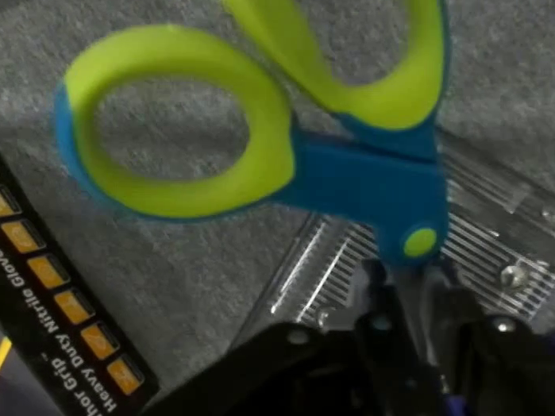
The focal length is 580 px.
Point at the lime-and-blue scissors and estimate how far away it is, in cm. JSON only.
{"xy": [368, 179], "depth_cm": 12.4}
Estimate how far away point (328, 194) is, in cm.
12.5
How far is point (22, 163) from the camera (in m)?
0.241
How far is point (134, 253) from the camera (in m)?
0.241
